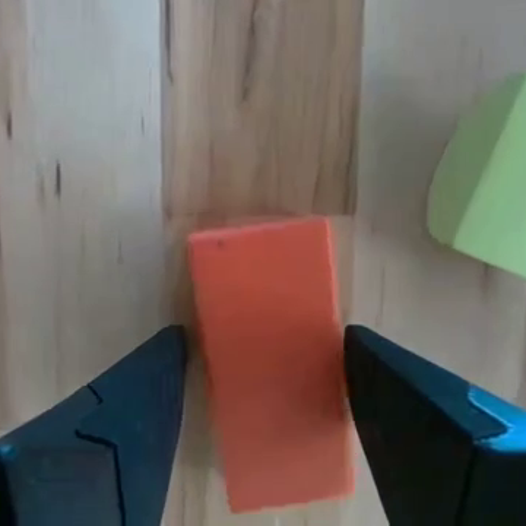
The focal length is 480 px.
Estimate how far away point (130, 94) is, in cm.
9.6
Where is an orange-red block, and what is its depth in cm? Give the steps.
Location: (262, 265)
Edges: (208, 373), (343, 356)
Span in the image = √((343 - 208)² + (373 - 356)²) = 136 px
Real span ≈ 2.9 cm
Depth = focal length × real span / span in the image = 480 × 2.9 / 136 = 10.2 cm
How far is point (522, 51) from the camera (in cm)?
10.1
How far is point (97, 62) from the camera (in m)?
0.09
